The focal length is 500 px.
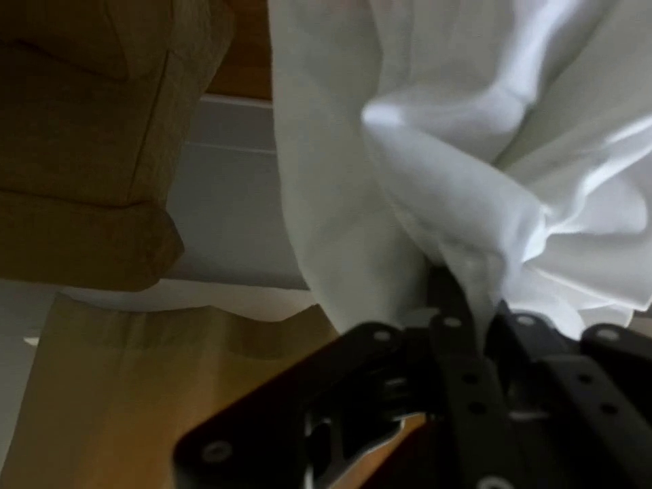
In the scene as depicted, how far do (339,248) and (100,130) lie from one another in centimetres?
74.5

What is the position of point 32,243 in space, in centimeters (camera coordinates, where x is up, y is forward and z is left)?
(0.1, 81.5, 45.2)

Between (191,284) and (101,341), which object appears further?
(191,284)

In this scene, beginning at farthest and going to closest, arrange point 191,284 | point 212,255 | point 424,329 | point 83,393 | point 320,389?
point 212,255
point 191,284
point 83,393
point 424,329
point 320,389

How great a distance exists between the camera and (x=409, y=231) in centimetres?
15.7

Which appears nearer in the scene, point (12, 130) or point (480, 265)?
point (480, 265)

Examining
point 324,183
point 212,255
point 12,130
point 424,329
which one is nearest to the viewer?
point 424,329

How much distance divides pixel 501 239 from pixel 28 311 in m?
1.09

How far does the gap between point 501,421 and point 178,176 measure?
1.32 metres

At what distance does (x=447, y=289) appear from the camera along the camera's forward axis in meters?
0.15

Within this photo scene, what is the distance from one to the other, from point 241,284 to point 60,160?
1.577 feet

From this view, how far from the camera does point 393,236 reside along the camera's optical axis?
0.16m

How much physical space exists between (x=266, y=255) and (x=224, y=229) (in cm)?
12.8

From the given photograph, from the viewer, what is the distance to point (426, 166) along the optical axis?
0.476 ft

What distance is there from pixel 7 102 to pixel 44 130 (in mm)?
70

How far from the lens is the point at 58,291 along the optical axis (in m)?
0.99

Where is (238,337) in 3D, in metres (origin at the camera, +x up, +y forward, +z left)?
(-0.183, 0.993, 0.169)

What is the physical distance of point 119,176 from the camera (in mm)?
793

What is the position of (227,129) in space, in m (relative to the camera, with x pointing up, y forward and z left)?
(0.320, 1.413, 0.272)

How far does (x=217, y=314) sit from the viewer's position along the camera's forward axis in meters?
1.00

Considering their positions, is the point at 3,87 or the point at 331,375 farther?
the point at 3,87

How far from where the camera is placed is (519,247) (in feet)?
0.46

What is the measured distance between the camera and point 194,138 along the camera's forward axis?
1387 mm
